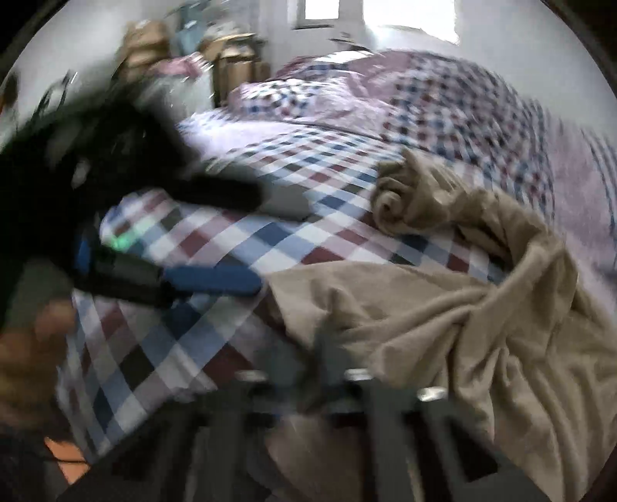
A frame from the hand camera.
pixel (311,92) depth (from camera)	22 inches
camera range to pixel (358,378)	3 inches
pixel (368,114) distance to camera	20 inches
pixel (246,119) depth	24 inches
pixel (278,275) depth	6 inches
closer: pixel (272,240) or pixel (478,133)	pixel (272,240)
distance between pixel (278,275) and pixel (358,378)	3 inches
